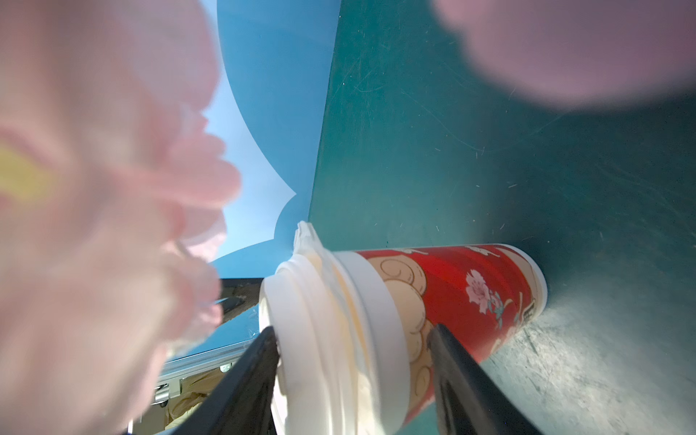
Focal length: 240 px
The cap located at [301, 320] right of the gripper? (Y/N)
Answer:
N
